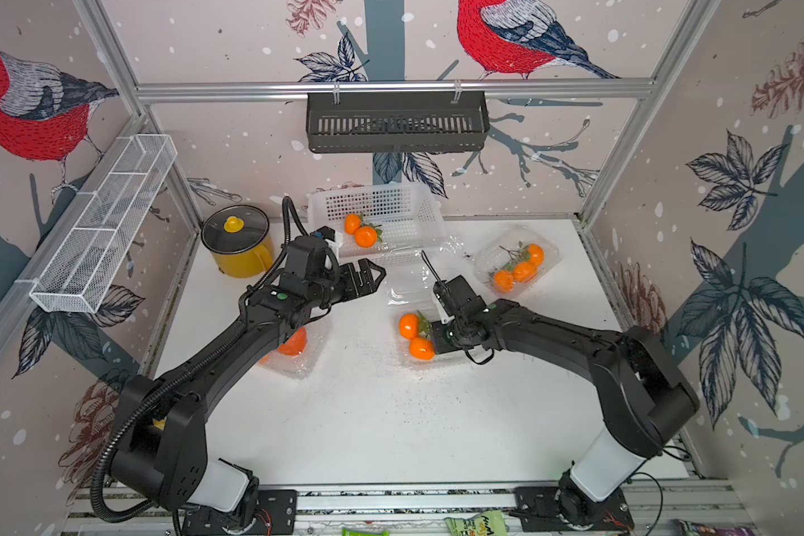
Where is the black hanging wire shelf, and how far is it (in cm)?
(336, 124), 95.5 cm
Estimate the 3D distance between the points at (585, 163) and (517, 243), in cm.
29.4
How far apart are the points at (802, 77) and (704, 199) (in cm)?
24.6
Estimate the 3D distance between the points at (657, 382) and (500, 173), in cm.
77.7
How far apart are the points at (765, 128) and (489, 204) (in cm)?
64.3
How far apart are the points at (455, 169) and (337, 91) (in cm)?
41.7
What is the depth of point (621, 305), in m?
1.096
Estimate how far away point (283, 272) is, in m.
0.658
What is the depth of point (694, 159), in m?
0.825
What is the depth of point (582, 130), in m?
1.057
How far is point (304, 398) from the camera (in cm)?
89.0
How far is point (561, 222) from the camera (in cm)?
122.8
